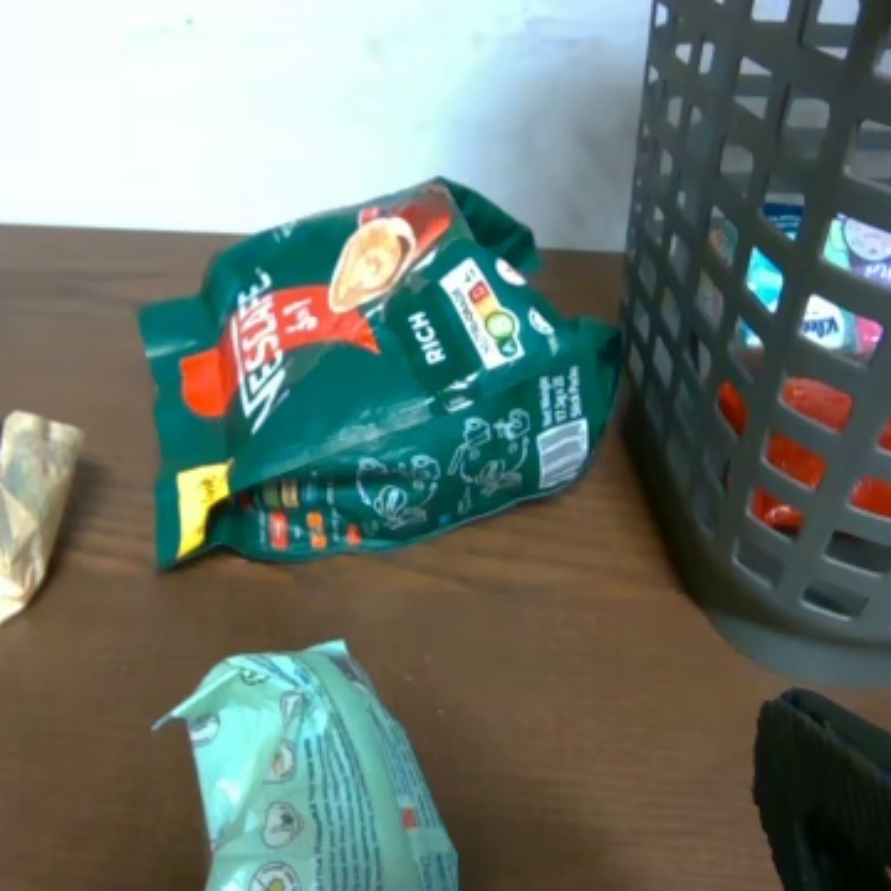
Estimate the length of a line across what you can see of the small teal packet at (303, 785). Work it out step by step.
Physical span: about 5.9 cm
Edge pixels: (205, 816), (411, 752)
Span in the image = sqrt((411 - 205)^2 + (816 - 752)^2) = 216 px
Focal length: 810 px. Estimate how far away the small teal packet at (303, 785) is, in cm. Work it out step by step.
Depth = focal length * physical span / span in the image = 810 * 5.9 / 216 = 22.1 cm
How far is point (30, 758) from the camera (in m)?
0.26
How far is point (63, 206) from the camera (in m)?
0.61
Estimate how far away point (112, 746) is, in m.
0.27
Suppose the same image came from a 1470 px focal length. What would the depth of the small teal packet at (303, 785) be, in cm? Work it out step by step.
Depth = focal length * physical span / span in the image = 1470 * 5.9 / 216 = 40.2 cm
